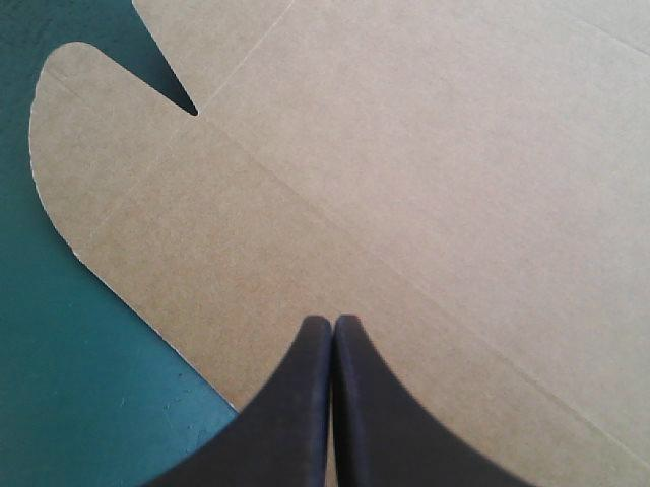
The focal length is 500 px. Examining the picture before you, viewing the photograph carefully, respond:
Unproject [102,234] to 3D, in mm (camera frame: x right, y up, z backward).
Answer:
(-122, -8, -277)

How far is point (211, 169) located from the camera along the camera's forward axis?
0.282m

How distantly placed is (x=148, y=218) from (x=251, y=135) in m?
0.073

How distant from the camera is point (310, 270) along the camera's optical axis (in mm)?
255

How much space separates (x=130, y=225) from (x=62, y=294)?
4.8 cm

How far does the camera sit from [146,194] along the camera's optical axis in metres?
0.282

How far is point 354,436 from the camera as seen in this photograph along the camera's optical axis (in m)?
0.072

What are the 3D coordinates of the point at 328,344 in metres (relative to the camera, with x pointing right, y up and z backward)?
(0.001, -0.025, -0.102)

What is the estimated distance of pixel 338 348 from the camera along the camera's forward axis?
0.330 ft

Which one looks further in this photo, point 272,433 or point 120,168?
point 120,168

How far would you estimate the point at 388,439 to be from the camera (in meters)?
0.070

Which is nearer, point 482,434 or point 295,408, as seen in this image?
point 295,408

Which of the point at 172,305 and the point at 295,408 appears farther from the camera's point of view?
the point at 172,305

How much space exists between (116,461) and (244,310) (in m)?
0.085

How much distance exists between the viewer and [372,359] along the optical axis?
9.6cm

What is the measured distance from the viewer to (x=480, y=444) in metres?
0.221

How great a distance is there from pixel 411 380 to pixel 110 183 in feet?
0.644
